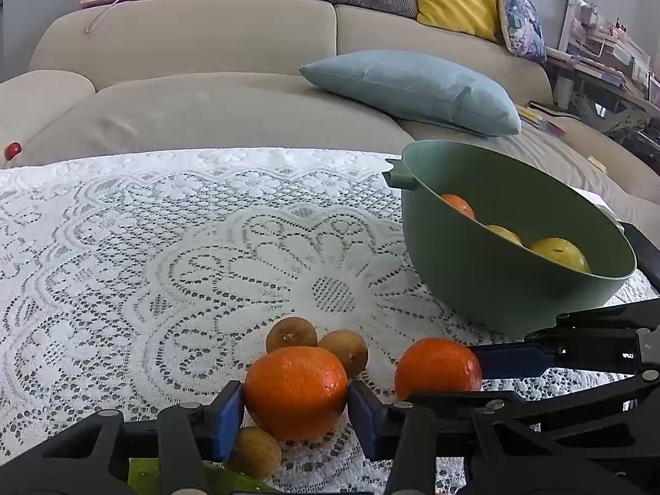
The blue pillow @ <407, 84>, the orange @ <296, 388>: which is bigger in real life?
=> The blue pillow
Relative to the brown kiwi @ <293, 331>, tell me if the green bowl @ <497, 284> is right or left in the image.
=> Right
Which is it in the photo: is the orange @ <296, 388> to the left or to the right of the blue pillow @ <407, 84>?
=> Left
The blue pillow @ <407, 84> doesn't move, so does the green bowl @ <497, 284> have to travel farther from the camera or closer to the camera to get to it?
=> Farther
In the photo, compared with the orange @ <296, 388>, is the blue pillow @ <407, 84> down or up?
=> Up
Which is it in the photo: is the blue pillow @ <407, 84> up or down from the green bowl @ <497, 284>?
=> Up
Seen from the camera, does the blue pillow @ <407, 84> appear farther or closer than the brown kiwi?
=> Farther
